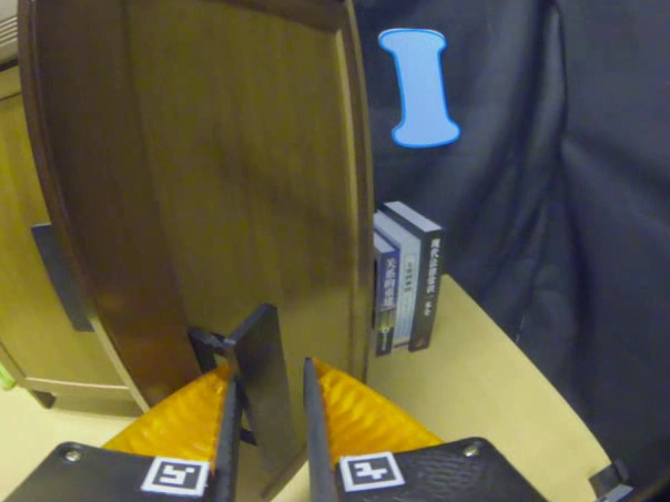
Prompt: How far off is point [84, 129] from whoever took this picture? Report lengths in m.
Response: I'd say 0.077 m.

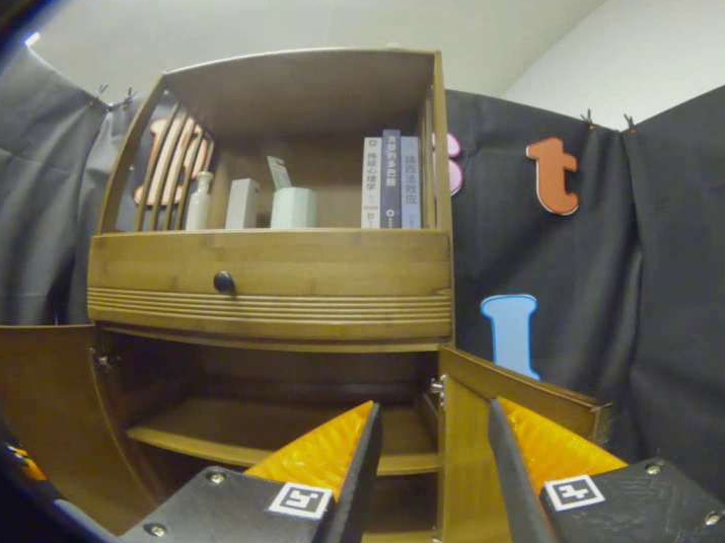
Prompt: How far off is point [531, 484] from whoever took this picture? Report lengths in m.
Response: I'd say 0.070 m.

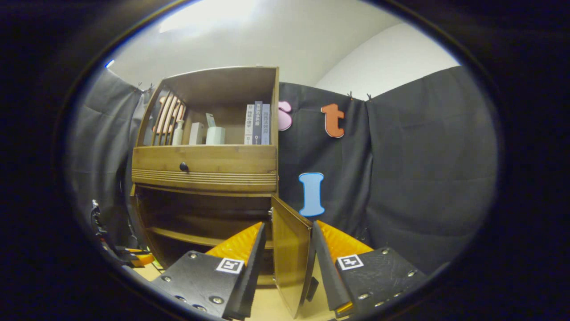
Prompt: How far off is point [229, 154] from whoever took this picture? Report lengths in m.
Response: I'd say 0.384 m.

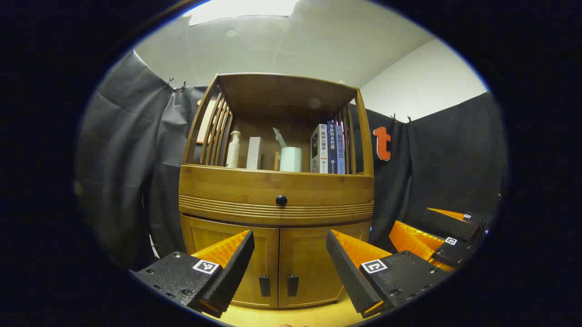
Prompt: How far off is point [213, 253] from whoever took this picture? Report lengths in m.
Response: I'd say 0.083 m.

